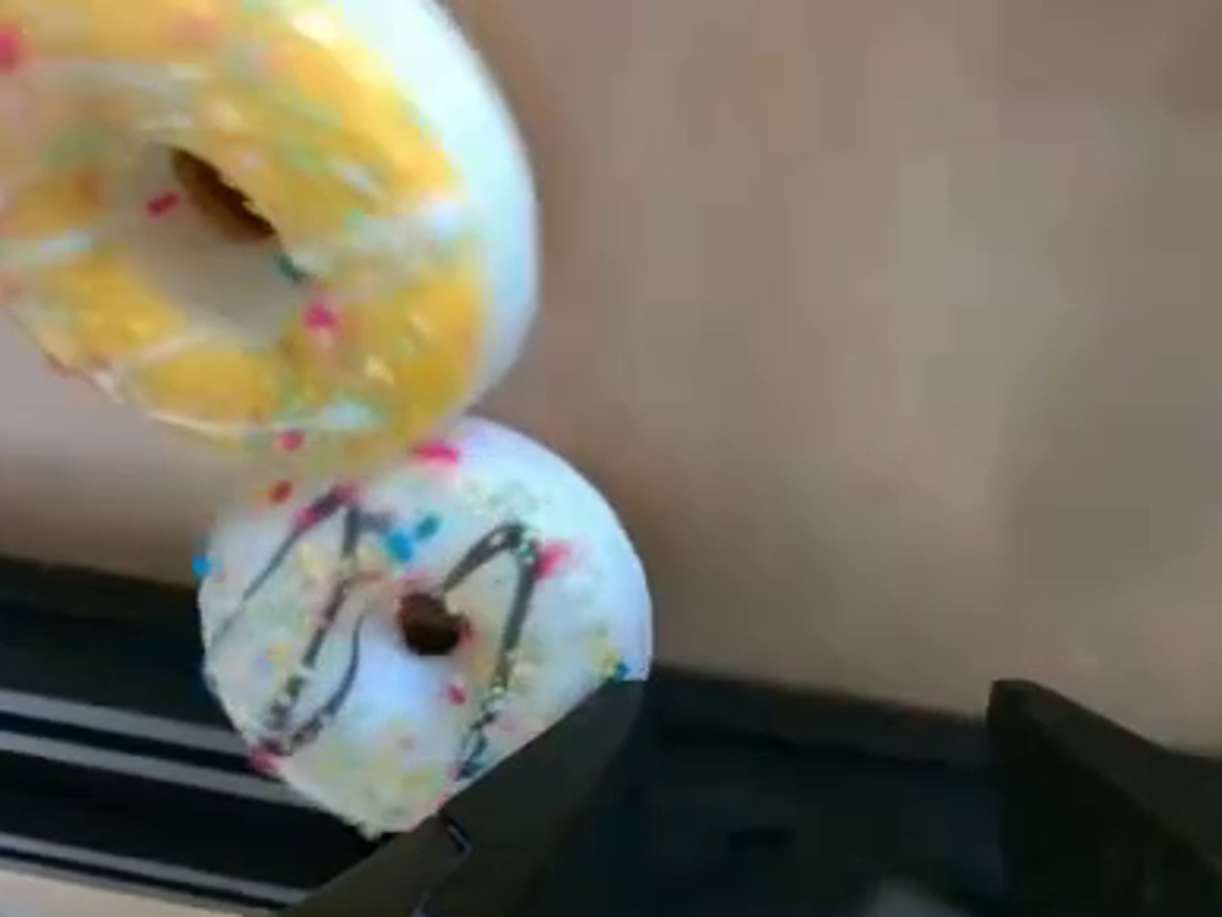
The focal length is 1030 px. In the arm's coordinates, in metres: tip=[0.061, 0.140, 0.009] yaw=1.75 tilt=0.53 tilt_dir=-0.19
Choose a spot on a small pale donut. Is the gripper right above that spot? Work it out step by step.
Small pale donut: at (420, 594)
Going straight down, the gripper lands at: (864, 603)
Offset right in the image ≈ -0.046 m
Offset up in the image ≈ 0.011 m
Image right, in the arm's axes = (cos(yaw), sin(yaw)) = (cos(1.75), sin(1.75)) = (-0.178, 0.984)
Image up, in the arm's axes = (-sin(yaw), cos(yaw)) = (-0.984, -0.178)
Move = offset right × image right + offset up × image up = -0.046 × (-0.178, 0.984) + 0.011 × (-0.984, -0.178) = (-0.003, -0.047) m
Goal = tip + move = (0.061, 0.140) + (-0.003, -0.047) = (0.058, 0.093) m
Length of the move = √((-0.003)² + (-0.047)²) = 0.047 m
Lined up (within 0.02 m)? 0.047 ≥ 0.02, so no
